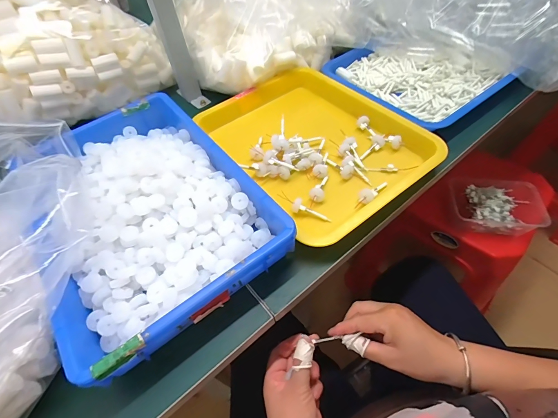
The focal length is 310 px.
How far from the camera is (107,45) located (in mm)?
509

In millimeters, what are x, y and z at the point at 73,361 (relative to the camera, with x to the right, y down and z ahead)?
(-179, 133, 267)

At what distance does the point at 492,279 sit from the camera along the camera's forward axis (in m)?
0.668

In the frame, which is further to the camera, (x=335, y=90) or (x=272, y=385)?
(x=335, y=90)

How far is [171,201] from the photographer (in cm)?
38.5

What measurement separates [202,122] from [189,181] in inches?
6.48

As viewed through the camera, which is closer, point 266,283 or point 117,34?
point 266,283

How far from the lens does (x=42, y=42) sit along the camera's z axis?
0.453m

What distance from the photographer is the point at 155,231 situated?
14.72 inches

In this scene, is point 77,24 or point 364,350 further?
point 77,24

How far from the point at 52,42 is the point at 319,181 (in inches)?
17.69

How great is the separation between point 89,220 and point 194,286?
157 millimetres

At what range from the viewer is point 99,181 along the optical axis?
0.390 m

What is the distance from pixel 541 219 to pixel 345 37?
1.701ft

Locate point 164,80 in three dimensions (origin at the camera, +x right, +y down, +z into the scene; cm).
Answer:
(-21.9, -24.4, 58.4)

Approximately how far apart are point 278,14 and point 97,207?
1.374ft

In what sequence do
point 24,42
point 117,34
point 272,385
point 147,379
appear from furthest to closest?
1. point 117,34
2. point 24,42
3. point 272,385
4. point 147,379

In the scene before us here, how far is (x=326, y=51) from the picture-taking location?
1.966ft

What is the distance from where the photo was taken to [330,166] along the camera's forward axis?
1.476 feet

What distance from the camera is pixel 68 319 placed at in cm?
29.7

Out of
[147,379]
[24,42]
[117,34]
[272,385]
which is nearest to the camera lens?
[147,379]

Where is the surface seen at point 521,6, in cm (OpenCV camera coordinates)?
(38.6, -32.3, 48.9)

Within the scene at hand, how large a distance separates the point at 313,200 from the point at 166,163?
20.1 cm
